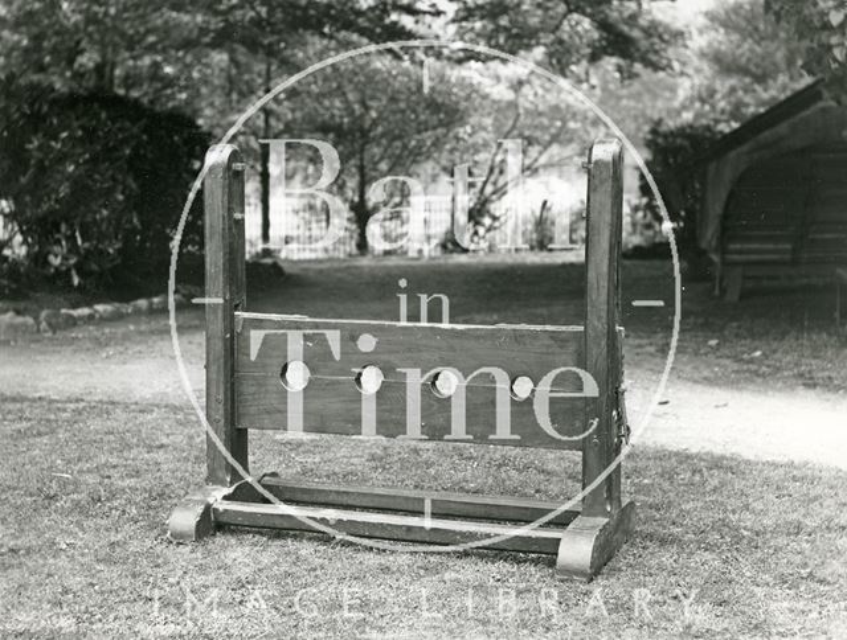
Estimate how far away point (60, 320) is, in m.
12.039
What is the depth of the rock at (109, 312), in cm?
1297.7
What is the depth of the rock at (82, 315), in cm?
1263.3
